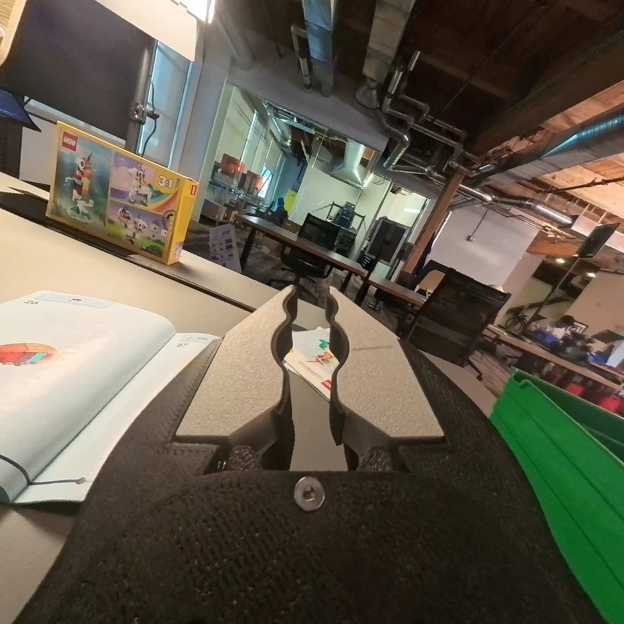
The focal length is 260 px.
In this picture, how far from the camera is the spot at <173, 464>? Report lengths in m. 0.06
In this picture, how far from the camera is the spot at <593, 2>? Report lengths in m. 1.96
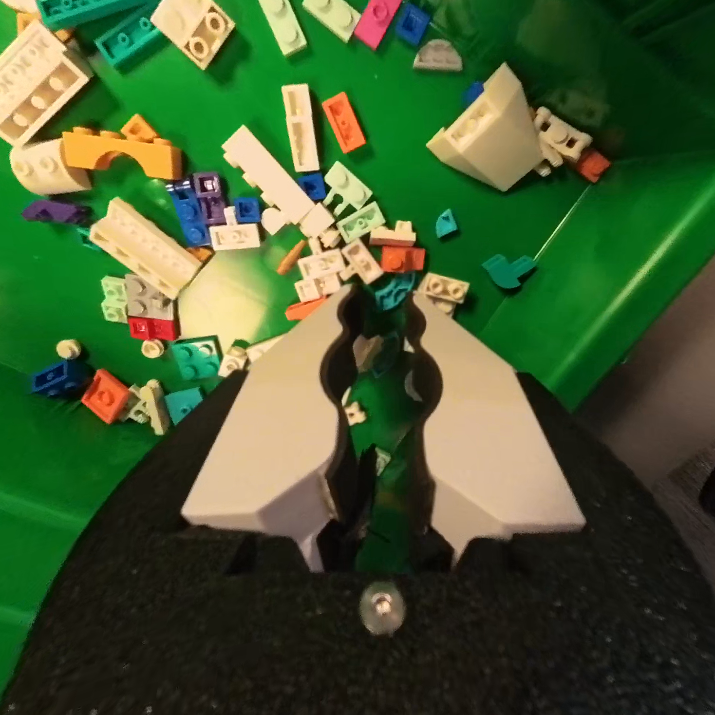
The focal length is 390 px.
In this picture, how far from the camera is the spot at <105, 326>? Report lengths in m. 0.16
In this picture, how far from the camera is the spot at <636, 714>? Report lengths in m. 0.04
